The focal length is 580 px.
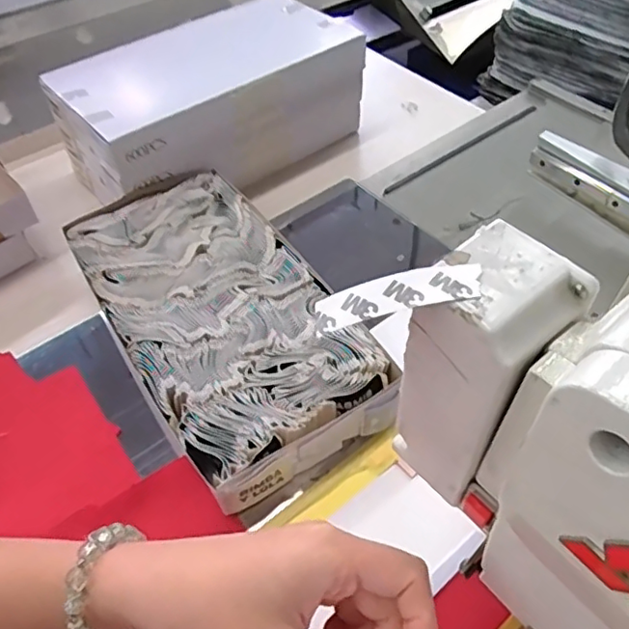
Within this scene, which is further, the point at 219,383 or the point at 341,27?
the point at 341,27

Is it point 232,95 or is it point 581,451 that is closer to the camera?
point 581,451

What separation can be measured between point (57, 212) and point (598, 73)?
731 mm

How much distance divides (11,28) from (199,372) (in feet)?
3.03

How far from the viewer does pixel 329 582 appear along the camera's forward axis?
0.24 m

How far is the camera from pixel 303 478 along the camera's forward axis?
0.41 metres

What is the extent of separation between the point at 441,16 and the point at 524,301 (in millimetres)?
1281

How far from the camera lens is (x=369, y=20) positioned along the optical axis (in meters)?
1.71

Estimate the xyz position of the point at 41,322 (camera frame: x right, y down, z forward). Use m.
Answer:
(-0.253, 0.008, 0.539)

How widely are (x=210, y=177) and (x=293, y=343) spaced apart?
227 millimetres

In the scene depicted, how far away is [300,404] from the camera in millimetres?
412

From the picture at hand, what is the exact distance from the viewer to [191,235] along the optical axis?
1.726ft

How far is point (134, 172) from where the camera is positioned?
55.1 centimetres

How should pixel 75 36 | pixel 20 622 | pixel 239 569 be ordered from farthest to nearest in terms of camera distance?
pixel 75 36 > pixel 20 622 > pixel 239 569

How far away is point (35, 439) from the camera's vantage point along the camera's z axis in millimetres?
433

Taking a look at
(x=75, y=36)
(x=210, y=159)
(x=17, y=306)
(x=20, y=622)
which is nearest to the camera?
(x=20, y=622)

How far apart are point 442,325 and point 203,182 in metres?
0.43

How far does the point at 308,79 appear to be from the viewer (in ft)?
2.03

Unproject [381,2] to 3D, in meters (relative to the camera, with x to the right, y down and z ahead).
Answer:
(0.147, -0.686, 1.275)

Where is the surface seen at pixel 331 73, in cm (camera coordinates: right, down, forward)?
(1.8, -26.3, 63.4)

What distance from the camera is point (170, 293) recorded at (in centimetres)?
48.4

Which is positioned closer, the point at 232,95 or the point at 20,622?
the point at 20,622

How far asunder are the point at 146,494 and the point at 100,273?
202 mm
